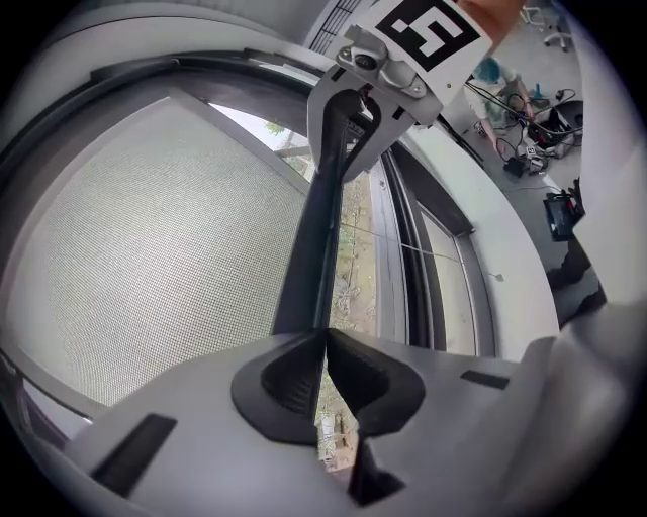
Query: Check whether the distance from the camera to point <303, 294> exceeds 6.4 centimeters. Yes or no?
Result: yes
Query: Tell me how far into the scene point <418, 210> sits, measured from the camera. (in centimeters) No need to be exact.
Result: approx. 31 centimeters
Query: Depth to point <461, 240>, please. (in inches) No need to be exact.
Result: approx. 27 inches
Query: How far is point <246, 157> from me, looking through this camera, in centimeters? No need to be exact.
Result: approx. 43 centimeters
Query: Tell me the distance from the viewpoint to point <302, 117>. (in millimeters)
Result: approx. 363 millimeters
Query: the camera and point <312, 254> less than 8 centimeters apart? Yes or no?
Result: no
